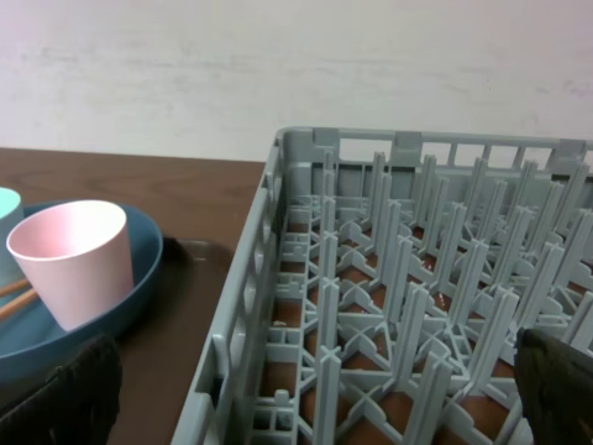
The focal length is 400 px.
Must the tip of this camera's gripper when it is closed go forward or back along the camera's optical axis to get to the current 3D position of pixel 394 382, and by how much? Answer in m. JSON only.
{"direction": "forward", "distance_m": 0.178}

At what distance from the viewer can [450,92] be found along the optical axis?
1.738 feet

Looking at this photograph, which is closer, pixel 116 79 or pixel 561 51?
pixel 561 51

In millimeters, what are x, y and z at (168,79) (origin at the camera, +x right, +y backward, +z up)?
(-179, -566, 200)

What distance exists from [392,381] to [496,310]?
0.084m

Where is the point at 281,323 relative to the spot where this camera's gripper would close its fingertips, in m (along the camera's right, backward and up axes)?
(-0.015, -0.236, -0.048)

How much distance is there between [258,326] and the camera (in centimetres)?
27.8

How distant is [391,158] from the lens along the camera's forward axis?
0.445 metres

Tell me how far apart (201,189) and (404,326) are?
0.356 m

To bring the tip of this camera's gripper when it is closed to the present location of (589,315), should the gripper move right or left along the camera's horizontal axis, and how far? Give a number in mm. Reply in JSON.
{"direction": "right", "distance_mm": 186}

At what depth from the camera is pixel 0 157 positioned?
2.019 feet

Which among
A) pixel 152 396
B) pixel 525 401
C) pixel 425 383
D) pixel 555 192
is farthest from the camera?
pixel 555 192

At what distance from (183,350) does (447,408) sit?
0.193m

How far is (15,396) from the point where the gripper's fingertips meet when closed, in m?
0.057

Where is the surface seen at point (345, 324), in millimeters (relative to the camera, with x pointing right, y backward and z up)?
(39, -319, -81)

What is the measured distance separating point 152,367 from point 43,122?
19.74 inches

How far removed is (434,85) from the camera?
52.9cm

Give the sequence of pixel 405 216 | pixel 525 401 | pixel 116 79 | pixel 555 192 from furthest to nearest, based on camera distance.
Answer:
pixel 116 79 > pixel 405 216 > pixel 555 192 > pixel 525 401

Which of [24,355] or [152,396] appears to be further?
[152,396]

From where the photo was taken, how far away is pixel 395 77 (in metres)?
0.529

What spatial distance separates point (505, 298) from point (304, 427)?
14.5 cm

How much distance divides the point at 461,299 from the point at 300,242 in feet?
0.545

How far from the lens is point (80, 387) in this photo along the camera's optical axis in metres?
0.083

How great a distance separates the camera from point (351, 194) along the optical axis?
0.460 meters

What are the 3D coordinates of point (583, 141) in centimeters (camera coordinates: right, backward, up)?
(30.2, -40.7, 8.5)

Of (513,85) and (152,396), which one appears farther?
(513,85)

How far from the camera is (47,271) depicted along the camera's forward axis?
26.3 centimetres
